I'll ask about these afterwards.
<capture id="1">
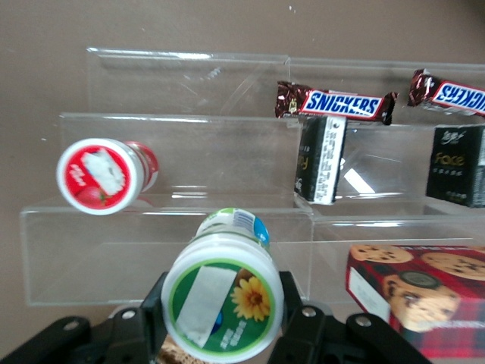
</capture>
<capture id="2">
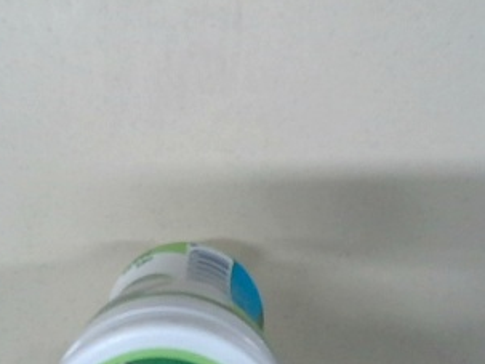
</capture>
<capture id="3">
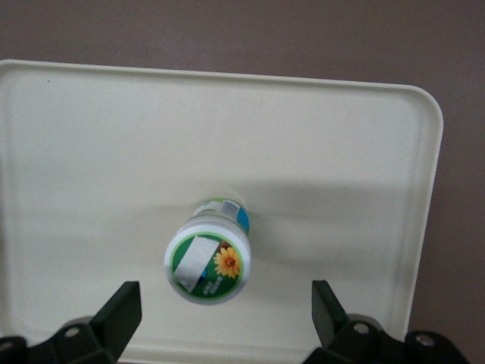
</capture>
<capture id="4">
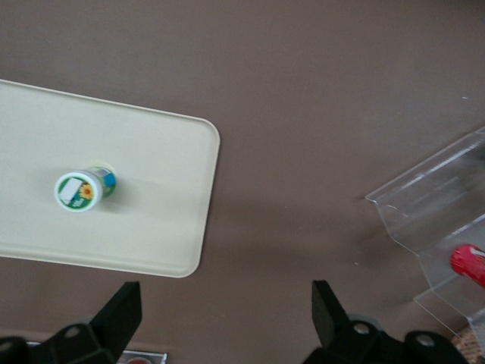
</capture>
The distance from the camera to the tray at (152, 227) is 48 cm.
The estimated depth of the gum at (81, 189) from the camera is 38 cm.
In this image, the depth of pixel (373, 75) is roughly 48 cm.
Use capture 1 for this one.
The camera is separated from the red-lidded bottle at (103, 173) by 20 cm.
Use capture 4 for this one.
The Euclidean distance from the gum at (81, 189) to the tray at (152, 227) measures 13 cm.
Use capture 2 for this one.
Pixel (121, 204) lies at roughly 23 cm from the camera.
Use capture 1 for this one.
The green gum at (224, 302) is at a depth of 12 cm.
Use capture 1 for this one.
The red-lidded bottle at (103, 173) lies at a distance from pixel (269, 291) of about 14 cm.
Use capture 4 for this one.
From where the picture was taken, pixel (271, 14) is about 45 cm away.
